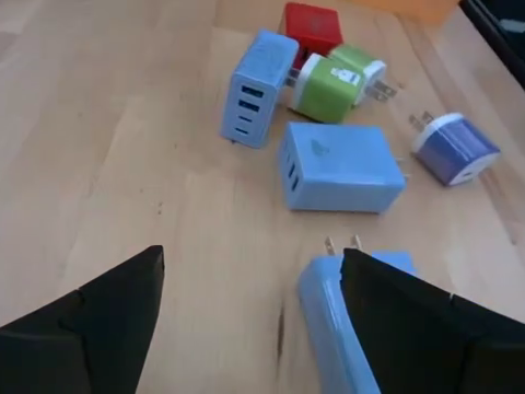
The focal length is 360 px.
1. Would shifting the pale blue-white block seen at (347, 377) to the left, in the camera's view, reduce its clearance from the blue charger block seen at (259, 76)? Format: JSON
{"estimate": "yes"}
2. Which would survive longer if the image were gradually cropped from the left: the pale blue-white block seen at (347, 377) or the blue charger block seen at (259, 76)? Format: JSON
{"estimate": "the pale blue-white block"}
3. At a constant speed, which of the pale blue-white block seen at (347, 377) or the blue charger block seen at (259, 76) would the camera reach later if heading straight for it? Format: JSON
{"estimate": "the blue charger block"}
4. If a gradient fades the image to black at its top edge, which of the pale blue-white block seen at (347, 377) or the red block seen at (310, 25) would be dimmed more? Format: JSON
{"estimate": "the red block"}
